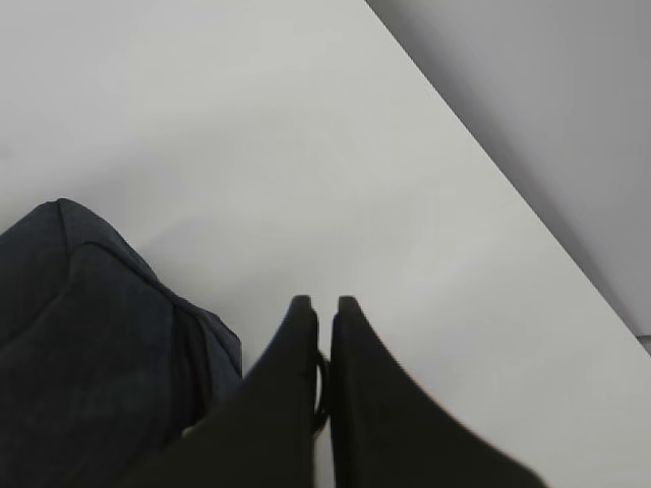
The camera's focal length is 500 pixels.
proximity winner the spot at pixel (158,58) vs the spot at pixel (372,338): The spot at pixel (372,338)
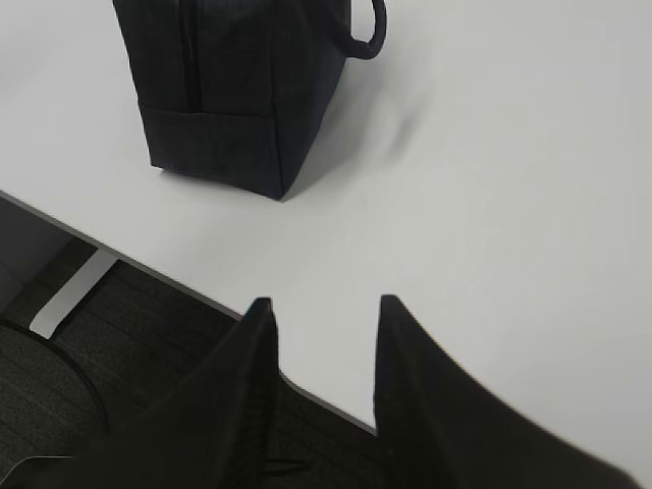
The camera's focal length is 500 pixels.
proximity winner the spot at pixel (92,359) vs the spot at pixel (256,16): The spot at pixel (256,16)
